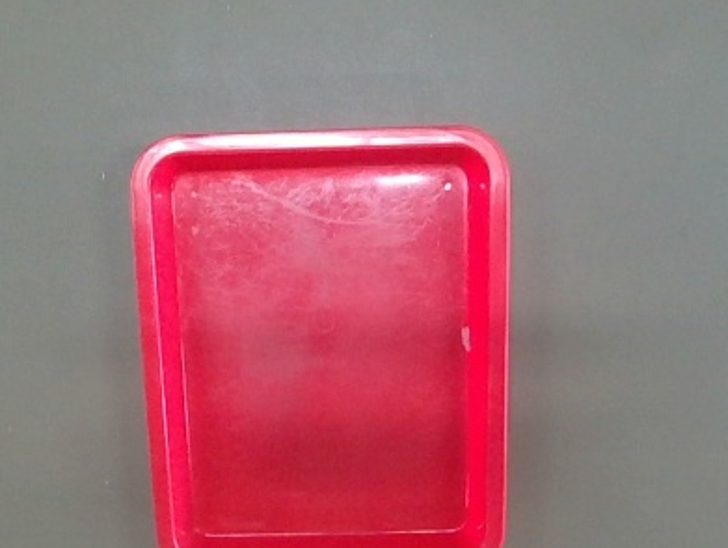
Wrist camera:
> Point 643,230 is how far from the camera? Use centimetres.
About 55.1 centimetres
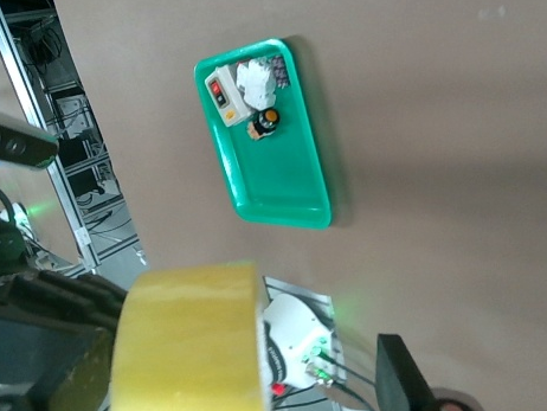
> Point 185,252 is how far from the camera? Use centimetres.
About 131.0 centimetres
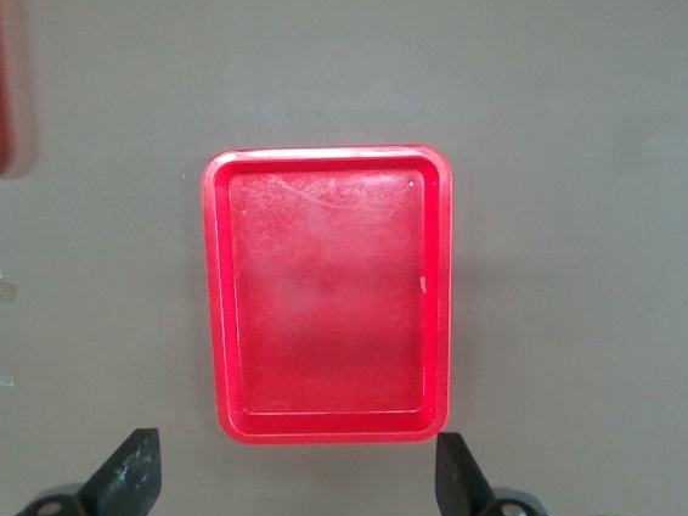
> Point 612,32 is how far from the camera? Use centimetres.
About 51.2 centimetres
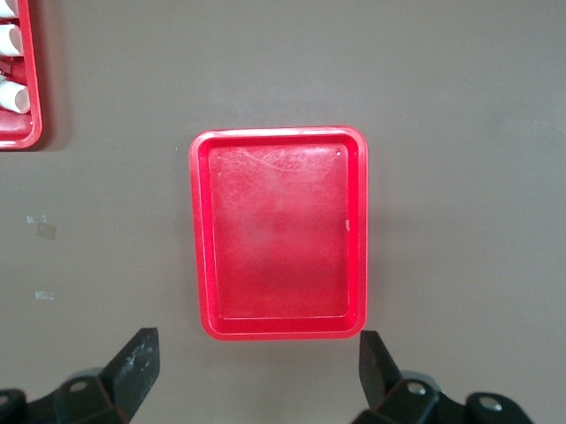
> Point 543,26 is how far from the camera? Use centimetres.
About 50.6 centimetres
